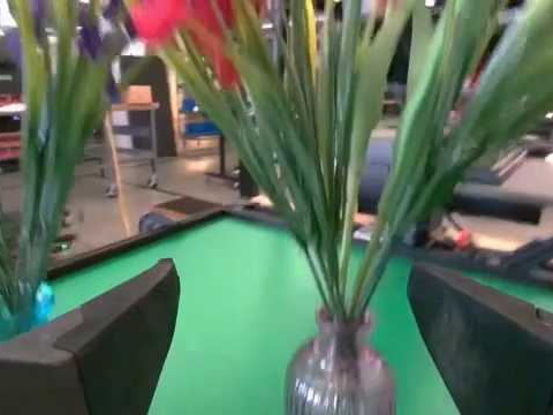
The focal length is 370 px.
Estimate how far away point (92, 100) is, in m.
0.180
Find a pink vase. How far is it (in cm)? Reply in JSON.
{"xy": [339, 369], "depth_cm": 18.3}
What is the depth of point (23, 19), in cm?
15.5
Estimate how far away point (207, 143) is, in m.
6.067
